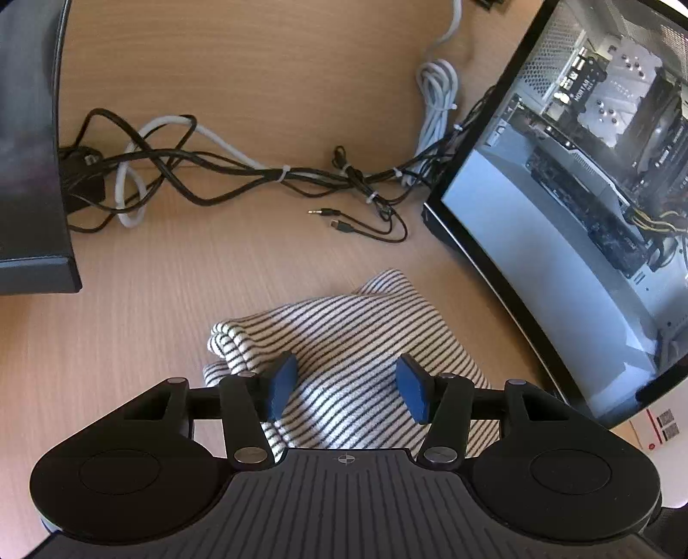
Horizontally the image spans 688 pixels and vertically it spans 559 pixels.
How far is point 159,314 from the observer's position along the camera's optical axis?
7.39 inches

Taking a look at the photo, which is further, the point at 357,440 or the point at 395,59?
the point at 395,59

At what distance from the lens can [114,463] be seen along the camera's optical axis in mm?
49

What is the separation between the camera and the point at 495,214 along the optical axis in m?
0.323

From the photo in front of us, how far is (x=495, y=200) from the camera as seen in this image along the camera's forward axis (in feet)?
1.051

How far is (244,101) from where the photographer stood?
0.264m

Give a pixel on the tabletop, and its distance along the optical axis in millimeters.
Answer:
(241, 52), 220 millimeters

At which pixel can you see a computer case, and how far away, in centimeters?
[581, 181], 24.1 centimeters

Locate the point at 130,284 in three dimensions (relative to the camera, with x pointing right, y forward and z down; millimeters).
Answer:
(-152, 192, -5)

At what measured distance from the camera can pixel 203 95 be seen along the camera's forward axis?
237 millimetres

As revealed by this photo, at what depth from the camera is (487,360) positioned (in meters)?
0.278

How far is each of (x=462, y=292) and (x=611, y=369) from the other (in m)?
0.181

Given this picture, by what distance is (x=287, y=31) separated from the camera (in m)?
0.220

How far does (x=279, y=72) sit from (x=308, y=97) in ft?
0.146

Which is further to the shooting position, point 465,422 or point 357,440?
point 357,440

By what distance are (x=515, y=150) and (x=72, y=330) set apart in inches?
16.89

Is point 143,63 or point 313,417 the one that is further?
point 143,63

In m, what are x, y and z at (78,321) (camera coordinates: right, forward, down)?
(-0.175, 0.157, 0.019)

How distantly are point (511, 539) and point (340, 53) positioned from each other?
360mm
